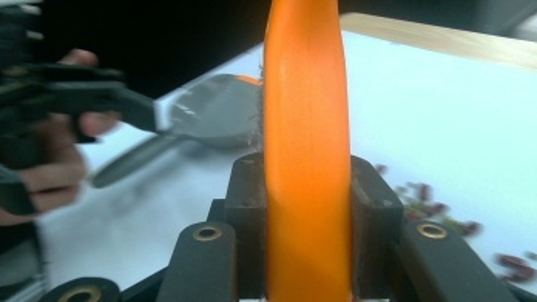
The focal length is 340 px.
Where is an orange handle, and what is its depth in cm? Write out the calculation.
Pixel: (304, 85)
Edges: (266, 184), (349, 184)
Size in pixels = 349 - 266 = 83 px
True size ≈ 2.0 cm
Depth = focal length * true size / size in pixels = 340 * 2.0 / 83 = 8.2 cm
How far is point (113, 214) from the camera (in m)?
0.345
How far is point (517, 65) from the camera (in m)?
0.386
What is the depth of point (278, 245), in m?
0.079
